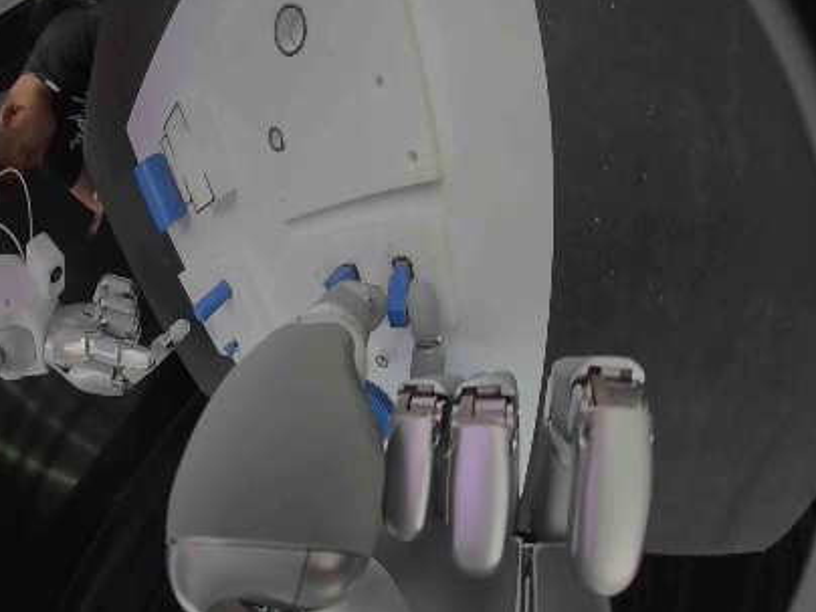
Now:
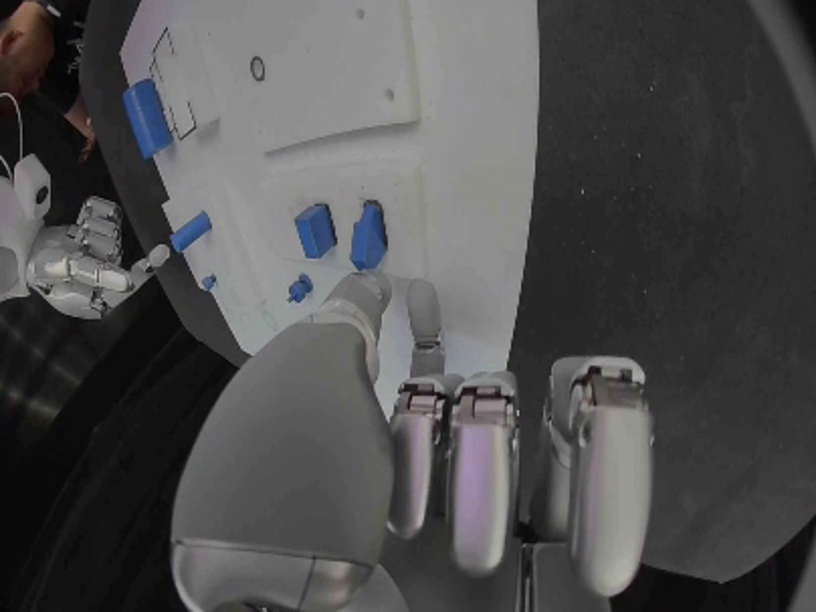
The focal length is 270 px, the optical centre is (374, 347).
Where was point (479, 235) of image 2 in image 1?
[506, 276]
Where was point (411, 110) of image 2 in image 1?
[434, 168]
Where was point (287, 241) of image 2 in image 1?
[314, 304]
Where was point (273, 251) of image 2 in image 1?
[299, 314]
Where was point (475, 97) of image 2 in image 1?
[493, 149]
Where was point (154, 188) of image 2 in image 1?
[169, 260]
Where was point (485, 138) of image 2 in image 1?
[505, 186]
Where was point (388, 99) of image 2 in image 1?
[412, 161]
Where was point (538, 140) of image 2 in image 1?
[553, 180]
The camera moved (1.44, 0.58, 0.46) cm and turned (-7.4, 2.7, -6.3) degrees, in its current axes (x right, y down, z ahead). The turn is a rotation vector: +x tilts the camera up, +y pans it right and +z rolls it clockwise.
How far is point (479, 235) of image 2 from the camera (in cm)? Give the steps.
In image 1: (506, 276)
Lens distortion: too large to triangulate
Depth ≈ 12.4 cm
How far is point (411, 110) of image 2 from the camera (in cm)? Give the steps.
In image 1: (434, 168)
Lens distortion: too large to triangulate
Depth ≈ 9.9 cm
